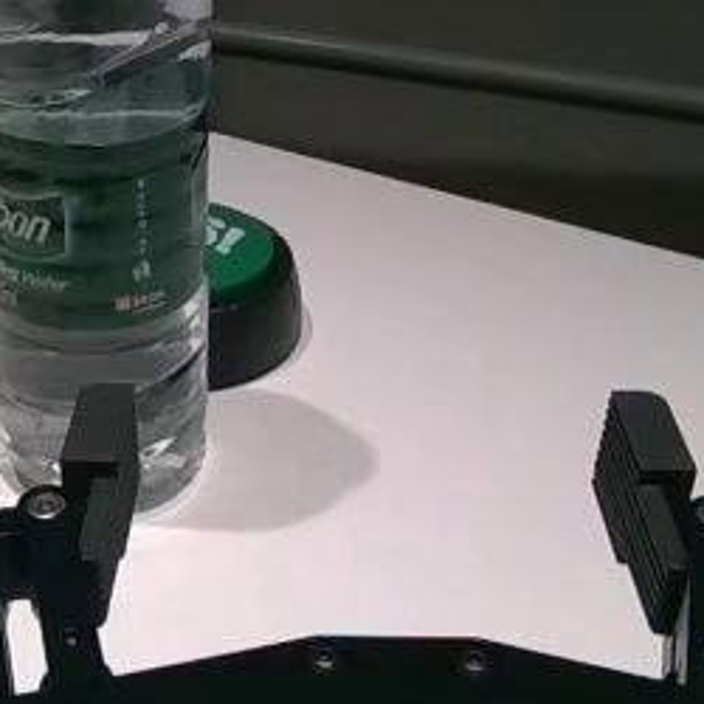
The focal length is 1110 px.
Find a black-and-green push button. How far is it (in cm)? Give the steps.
Pixel: (254, 297)
Edge pixels: (251, 217), (255, 374)
Span in pixels = sqrt((255 - 251)**2 + (374 - 217)**2) = 157 px
Real span ~ 5.8 cm
Distance from the camera = focal length * real span / span in pixels = 1110 * 5.8 / 157 = 41.0 cm
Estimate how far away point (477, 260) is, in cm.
47.9
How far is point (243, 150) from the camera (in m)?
0.559
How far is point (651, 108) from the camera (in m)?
0.840
